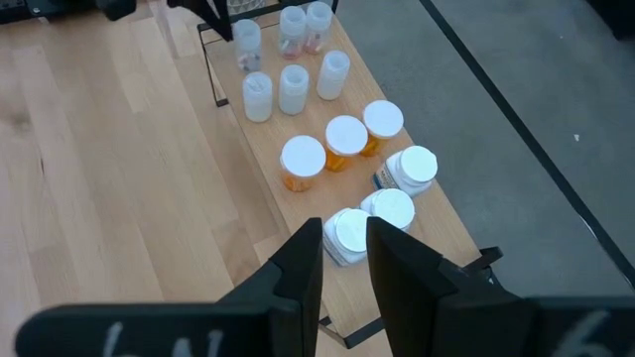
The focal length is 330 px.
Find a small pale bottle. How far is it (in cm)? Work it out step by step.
Location: (335, 63)
Edge pixels: (327, 99), (339, 51)
Apparent span = sqrt((339 - 327)**2 + (99 - 51)**2) = 49 px
True span ~ 6.0 cm
Distance = focal length * true span / apparent span = 330 * 6.0 / 49 = 40.4 cm
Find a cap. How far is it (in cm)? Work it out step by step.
Location: (382, 113)
Edge pixels: (363, 119), (403, 119)
Apparent span = 403 - 363 = 40 px
True span ~ 4.4 cm
Distance = focal length * true span / apparent span = 330 * 4.4 / 40 = 36.3 cm
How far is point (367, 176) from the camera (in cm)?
40.0
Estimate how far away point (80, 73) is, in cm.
54.8
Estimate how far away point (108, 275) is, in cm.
45.4
